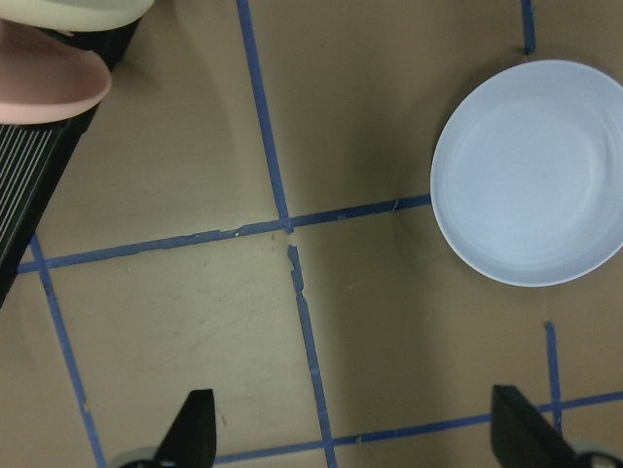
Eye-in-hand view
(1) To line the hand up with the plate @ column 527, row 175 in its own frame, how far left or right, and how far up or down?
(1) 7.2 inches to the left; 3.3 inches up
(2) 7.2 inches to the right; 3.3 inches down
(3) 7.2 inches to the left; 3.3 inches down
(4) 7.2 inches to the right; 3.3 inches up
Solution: 4
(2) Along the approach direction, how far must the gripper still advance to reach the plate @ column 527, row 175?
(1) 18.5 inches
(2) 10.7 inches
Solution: 2
